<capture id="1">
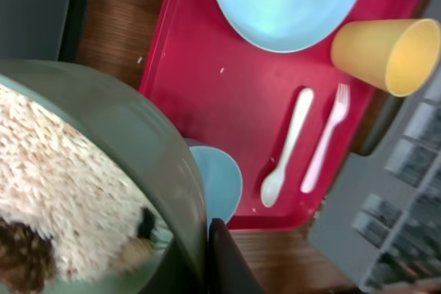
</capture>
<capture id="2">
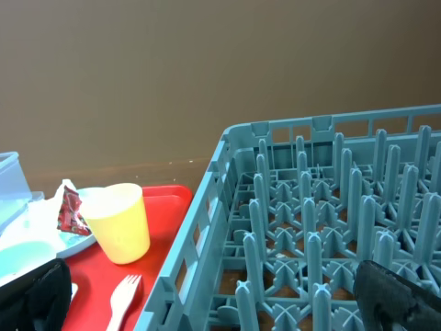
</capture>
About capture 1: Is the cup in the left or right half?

right

